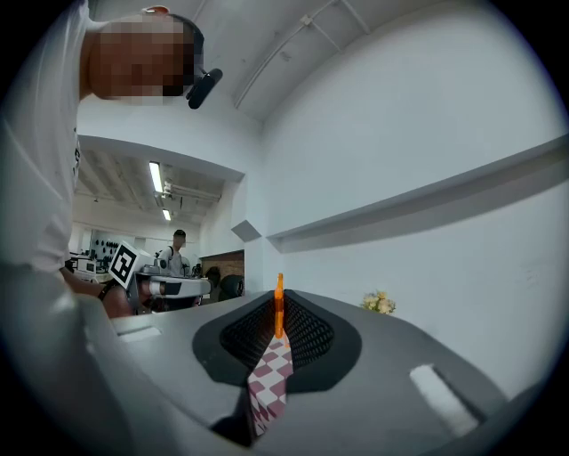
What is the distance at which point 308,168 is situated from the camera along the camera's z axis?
0.88 m

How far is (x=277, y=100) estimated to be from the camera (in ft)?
4.47

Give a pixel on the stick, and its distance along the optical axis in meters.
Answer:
(278, 306), 0.099 meters

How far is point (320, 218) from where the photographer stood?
2.481 feet

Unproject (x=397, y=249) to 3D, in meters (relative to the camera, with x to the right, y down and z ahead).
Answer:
(0.559, 0.118, 0.545)

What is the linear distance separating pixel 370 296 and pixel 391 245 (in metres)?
0.29

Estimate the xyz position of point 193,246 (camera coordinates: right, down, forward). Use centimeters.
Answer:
(-418.1, 92.7, 545.2)

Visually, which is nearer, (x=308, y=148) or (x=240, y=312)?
(x=240, y=312)

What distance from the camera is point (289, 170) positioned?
104.5 centimetres

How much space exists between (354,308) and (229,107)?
2206 millimetres

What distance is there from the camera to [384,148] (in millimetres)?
499

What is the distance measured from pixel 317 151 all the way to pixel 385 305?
0.95 meters

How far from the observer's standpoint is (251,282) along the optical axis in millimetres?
1248

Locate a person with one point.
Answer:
(178,255)

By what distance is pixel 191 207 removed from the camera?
4244mm

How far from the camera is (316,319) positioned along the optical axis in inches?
2.68

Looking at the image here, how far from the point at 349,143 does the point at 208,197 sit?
335.9cm

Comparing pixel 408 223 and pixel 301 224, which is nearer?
pixel 408 223

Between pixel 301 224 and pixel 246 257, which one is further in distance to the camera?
pixel 246 257
